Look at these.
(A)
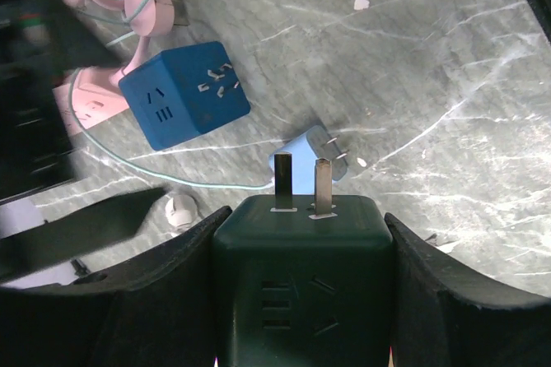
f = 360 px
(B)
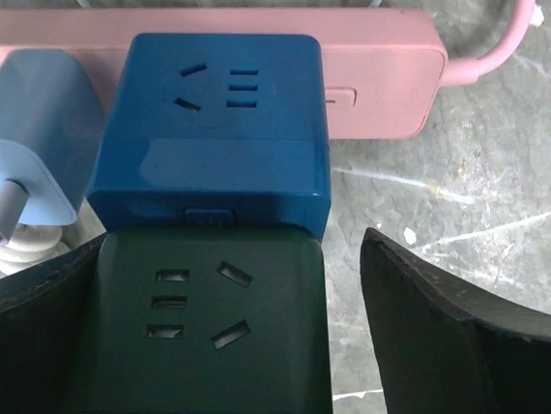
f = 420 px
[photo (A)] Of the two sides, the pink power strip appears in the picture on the left.
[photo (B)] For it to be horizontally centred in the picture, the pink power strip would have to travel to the left.
